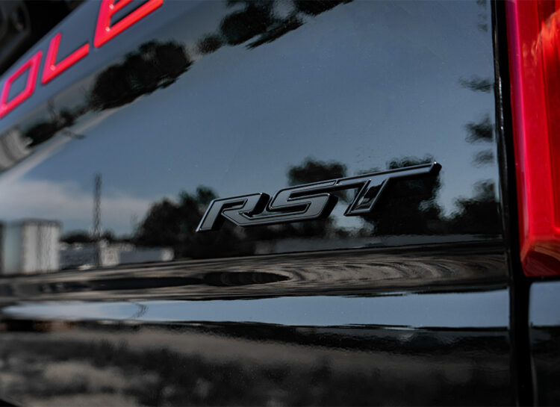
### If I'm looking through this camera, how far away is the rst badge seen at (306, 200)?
~54.4 centimetres.

